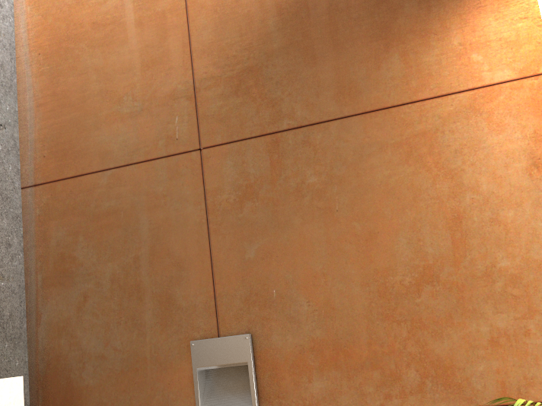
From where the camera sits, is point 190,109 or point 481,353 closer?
point 481,353

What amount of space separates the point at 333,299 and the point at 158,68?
1.10 meters

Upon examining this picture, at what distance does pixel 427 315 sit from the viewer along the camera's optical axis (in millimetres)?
2095

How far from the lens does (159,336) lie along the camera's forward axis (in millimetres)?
2393

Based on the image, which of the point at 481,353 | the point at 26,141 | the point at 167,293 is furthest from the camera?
the point at 26,141

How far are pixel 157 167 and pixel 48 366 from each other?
2.78 feet

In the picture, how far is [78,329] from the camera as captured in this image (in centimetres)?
251

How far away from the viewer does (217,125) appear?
96.1 inches

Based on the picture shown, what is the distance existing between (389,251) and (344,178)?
287 millimetres

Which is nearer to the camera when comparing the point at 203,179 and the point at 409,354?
the point at 409,354

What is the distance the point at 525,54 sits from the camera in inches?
83.1

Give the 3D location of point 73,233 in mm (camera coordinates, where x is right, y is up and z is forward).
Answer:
(-753, -114, 2581)

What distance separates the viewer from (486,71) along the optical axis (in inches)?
84.4

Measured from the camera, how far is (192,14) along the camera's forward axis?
8.36 ft

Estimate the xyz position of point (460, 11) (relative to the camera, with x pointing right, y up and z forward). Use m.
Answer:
(0.62, 0.63, 2.20)

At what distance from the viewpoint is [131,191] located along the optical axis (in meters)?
2.52

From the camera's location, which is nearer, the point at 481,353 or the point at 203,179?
the point at 481,353

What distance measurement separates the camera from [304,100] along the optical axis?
2.34 meters

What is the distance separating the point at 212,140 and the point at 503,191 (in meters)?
1.02

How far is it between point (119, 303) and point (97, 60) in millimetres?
961

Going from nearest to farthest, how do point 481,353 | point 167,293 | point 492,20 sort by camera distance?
1. point 481,353
2. point 492,20
3. point 167,293

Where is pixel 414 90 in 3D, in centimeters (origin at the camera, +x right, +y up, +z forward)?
(47, 37, 221)

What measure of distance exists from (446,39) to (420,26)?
0.10 m
